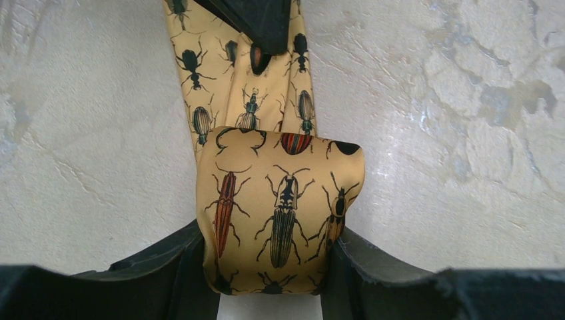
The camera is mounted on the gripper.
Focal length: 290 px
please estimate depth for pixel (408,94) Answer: 16.8 centimeters.
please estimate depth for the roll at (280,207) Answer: 9.5 centimeters.
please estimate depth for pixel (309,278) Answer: 9.8 centimeters.
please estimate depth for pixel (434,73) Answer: 17.0 centimeters.
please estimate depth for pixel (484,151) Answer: 16.6 centimeters.
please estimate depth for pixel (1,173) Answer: 15.3 centimeters.
